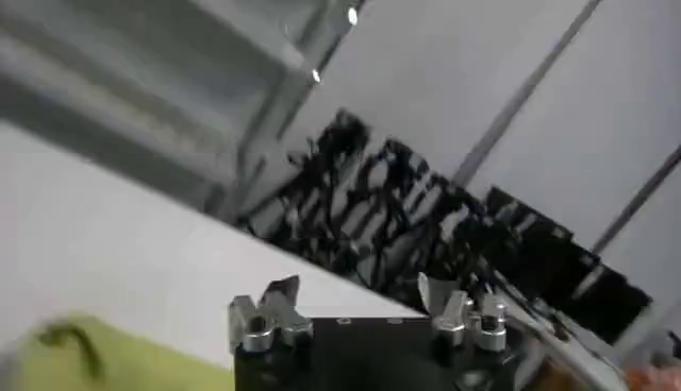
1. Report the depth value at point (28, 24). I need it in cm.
100.4
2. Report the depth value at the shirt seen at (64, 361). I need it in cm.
22.6
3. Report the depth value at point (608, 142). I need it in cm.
213.3
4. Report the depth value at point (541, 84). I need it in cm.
185.1
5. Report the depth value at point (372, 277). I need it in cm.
144.5
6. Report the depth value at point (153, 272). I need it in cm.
35.0
